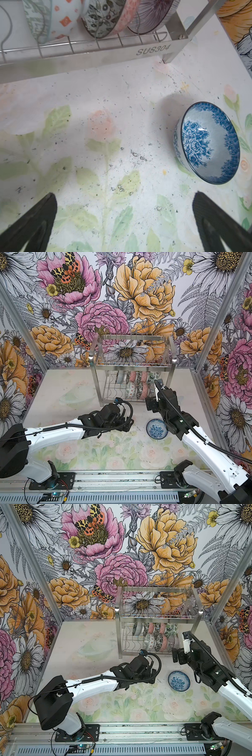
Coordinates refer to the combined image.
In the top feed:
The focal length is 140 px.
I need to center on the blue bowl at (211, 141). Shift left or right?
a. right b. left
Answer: a
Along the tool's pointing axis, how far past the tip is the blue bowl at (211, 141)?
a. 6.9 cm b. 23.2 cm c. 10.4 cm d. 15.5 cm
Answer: d
